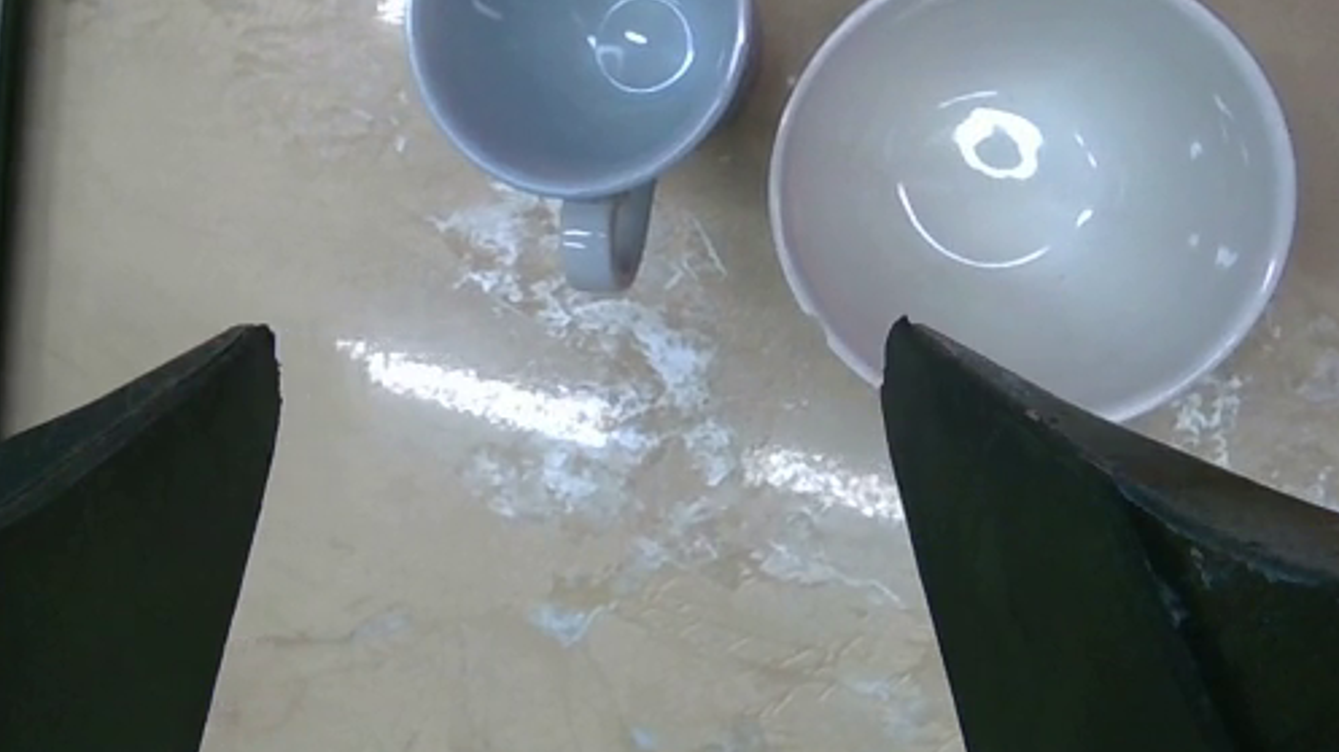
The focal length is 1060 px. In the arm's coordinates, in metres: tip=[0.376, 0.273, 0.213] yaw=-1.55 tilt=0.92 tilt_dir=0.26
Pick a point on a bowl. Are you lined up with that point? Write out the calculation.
Bowl: pixel (1033, 173)
Going straight down, the gripper lands at: (768, 283)
Gap right in the image ~ 0.078 m
Gap up in the image ~ 0.033 m
Image right, in the arm's axes = (cos(yaw), sin(yaw)) = (cos(-1.55), sin(-1.55)) = (0.021, -1.000)
Image up, in the arm's axes = (-sin(yaw), cos(yaw)) = (1.000, 0.021)
Move = gap right * image right + gap up * image up = 0.078 * (0.021, -1.000) + 0.033 * (1.000, 0.021) = (0.035, -0.077) m
Target = tip + move = (0.376, 0.273) + (0.035, -0.077) = (0.411, 0.196) m
Distance to move = sqrt(0.035**2 + (-0.077)**2) = 0.085 m
Lined up (within 0.02 m)? 0.085 >= 0.02, so no
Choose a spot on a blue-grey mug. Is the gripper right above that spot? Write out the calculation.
Blue-grey mug: pixel (580, 44)
Going straight down, the gripper lands at: (768, 283)
Gap right in the image ~ -0.052 m
Gap up in the image ~ 0.073 m
Image right, in the arm's axes = (cos(yaw), sin(yaw)) = (cos(-1.55), sin(-1.55)) = (0.021, -1.000)
Image up, in the arm's axes = (-sin(yaw), cos(yaw)) = (1.000, 0.021)
Move = gap right * image right + gap up * image up = -0.052 * (0.021, -1.000) + 0.073 * (1.000, 0.021) = (0.072, 0.054) m
Target = tip + move = (0.376, 0.273) + (0.072, 0.054) = (0.448, 0.327) m
Distance to move = sqrt(0.072**2 + 0.054**2) = 0.090 m
Lined up (within 0.02 m)? 0.090 >= 0.02, so no
